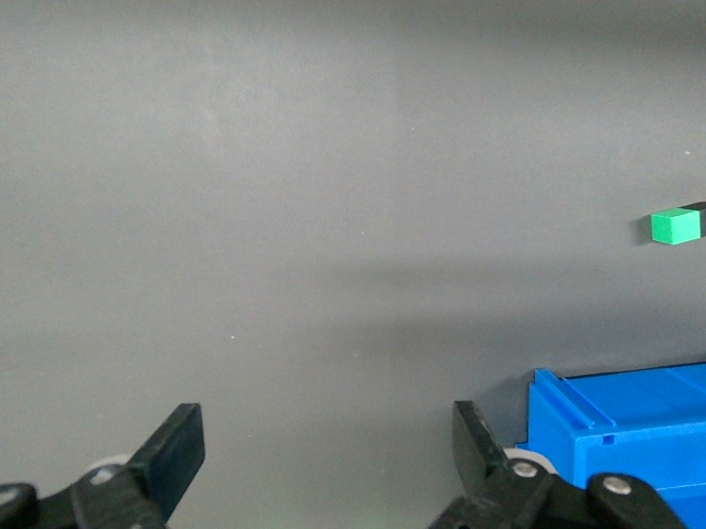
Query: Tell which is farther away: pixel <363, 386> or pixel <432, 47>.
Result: Pixel <363, 386>
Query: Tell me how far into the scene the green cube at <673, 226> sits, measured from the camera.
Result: Roughly 51.1 cm
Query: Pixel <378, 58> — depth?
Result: Roughly 48.0 cm
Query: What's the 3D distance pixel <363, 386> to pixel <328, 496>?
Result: Roughly 18.1 cm
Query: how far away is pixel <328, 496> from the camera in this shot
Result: Roughly 61.1 cm
